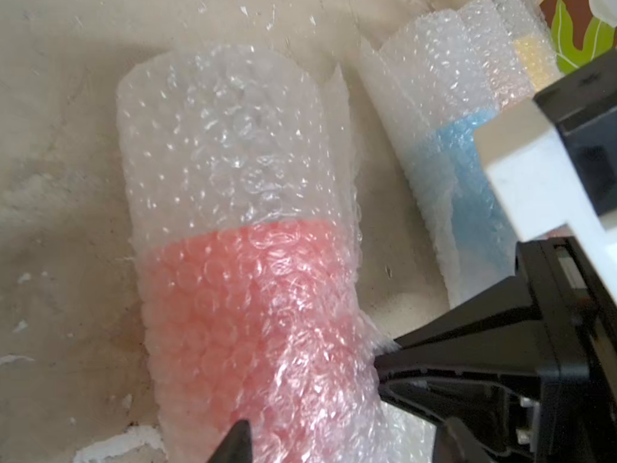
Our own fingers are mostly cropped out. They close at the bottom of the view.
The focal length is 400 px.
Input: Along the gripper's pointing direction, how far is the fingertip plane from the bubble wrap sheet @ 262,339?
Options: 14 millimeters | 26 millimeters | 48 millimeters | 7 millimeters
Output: 48 millimeters
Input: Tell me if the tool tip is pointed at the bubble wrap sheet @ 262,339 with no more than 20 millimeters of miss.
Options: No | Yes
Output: No
